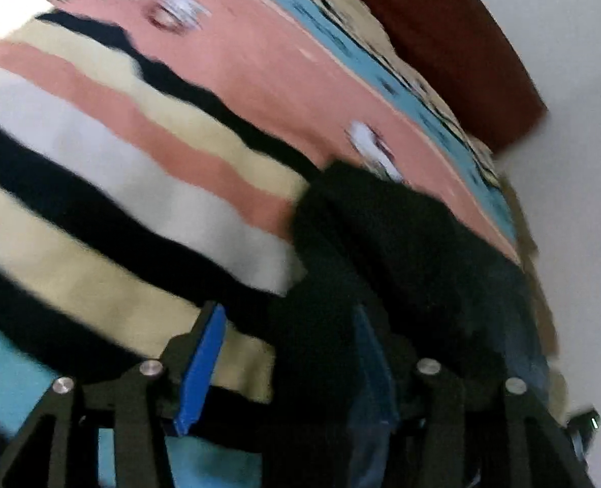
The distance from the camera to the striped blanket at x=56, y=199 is 16.1 cm.
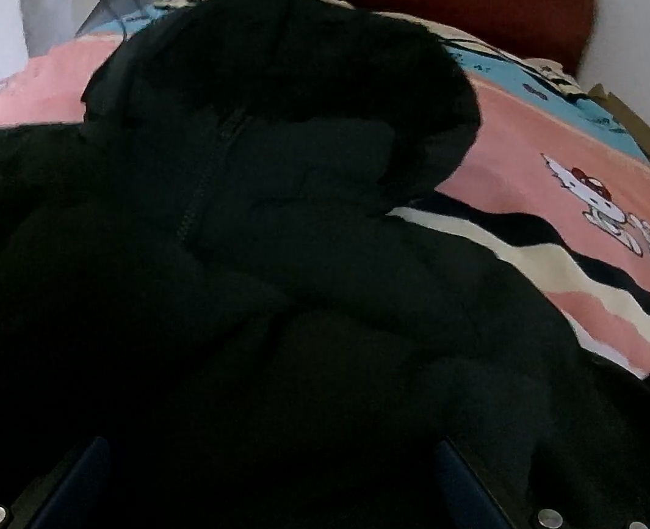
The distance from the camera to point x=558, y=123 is 68.6 cm.
